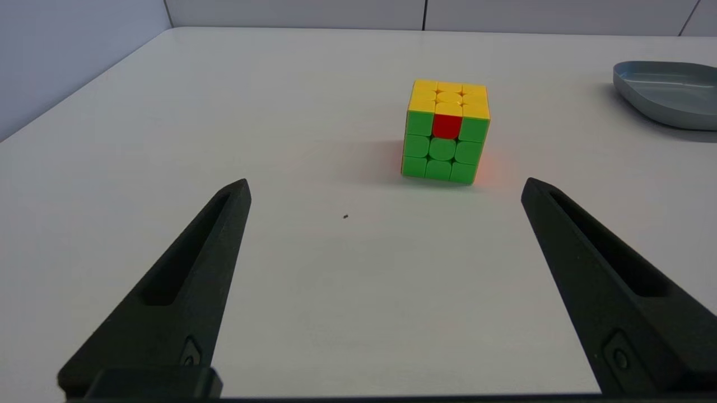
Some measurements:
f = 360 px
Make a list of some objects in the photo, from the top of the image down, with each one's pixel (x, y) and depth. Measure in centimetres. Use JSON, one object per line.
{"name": "gray plastic tray", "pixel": [680, 95], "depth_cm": 39.4}
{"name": "rubik's cube", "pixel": [447, 123], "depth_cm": 24.7}

